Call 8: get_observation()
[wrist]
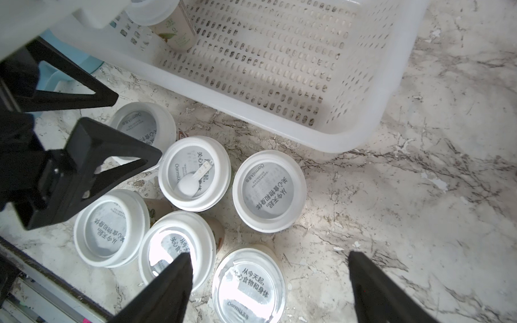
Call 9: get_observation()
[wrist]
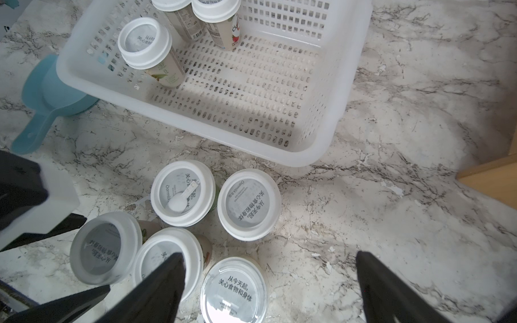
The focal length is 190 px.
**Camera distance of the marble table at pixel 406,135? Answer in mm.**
277

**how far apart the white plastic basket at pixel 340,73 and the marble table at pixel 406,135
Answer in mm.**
162

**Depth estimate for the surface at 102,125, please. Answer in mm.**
340

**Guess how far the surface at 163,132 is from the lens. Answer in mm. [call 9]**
324

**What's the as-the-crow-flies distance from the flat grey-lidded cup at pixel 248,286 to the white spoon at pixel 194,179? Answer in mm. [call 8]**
107

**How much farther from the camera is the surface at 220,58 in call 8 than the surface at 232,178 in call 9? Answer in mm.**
69

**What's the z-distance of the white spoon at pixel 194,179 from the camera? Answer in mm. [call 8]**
192

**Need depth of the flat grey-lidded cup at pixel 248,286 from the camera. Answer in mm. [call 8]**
183

